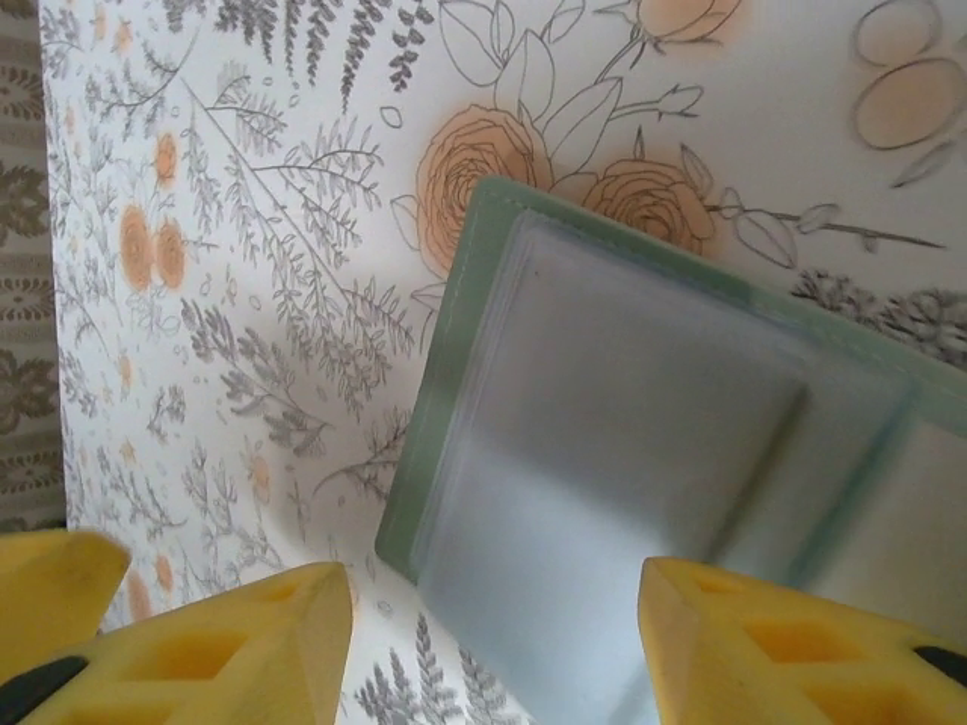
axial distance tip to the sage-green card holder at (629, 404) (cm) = 1.9
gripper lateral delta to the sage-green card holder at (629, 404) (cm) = right: 2.3
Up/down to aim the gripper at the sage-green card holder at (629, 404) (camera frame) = up
